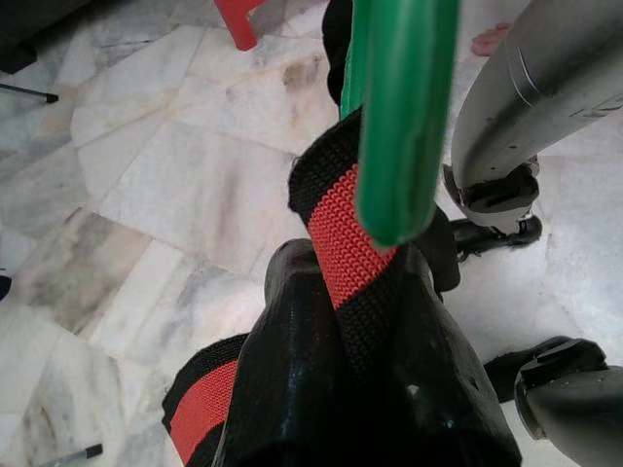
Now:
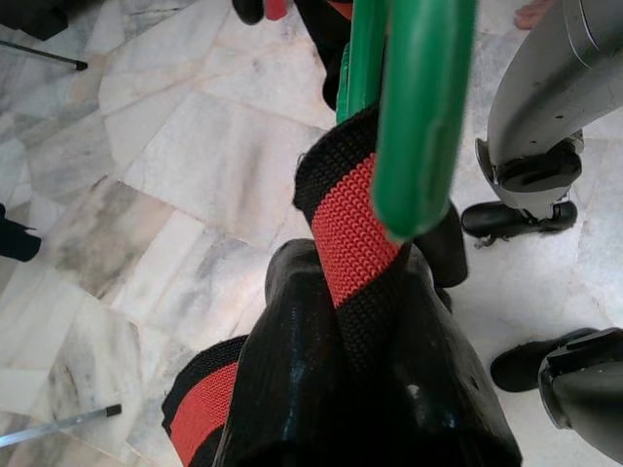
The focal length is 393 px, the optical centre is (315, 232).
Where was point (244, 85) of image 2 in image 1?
[218, 113]
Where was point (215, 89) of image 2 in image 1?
[189, 118]
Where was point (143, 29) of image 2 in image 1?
[115, 61]
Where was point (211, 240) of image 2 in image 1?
[191, 269]
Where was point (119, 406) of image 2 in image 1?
[100, 446]
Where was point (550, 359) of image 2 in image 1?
[523, 372]
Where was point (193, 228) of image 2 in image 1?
[171, 257]
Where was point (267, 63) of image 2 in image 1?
[239, 92]
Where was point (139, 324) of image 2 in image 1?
[119, 358]
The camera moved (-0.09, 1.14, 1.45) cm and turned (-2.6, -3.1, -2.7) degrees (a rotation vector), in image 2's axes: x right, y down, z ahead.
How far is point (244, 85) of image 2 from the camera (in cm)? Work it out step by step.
Same point in image 1: (218, 113)
Lens distortion: small
Corrected for the turn = (218, 113) rotated by (2.6, 3.1, 2.7) degrees = (245, 91)
Shift in y = 91 - 85 = 6 px, too small to triangulate
Depth ~ 105.4 cm
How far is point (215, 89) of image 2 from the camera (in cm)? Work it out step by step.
Same point in image 1: (189, 118)
Lens distortion: small
Corrected for the turn = (189, 118) rotated by (2.6, 3.1, 2.7) degrees = (216, 95)
Shift in y = 95 - 89 = 6 px, too small to triangulate
Depth ~ 107.9 cm
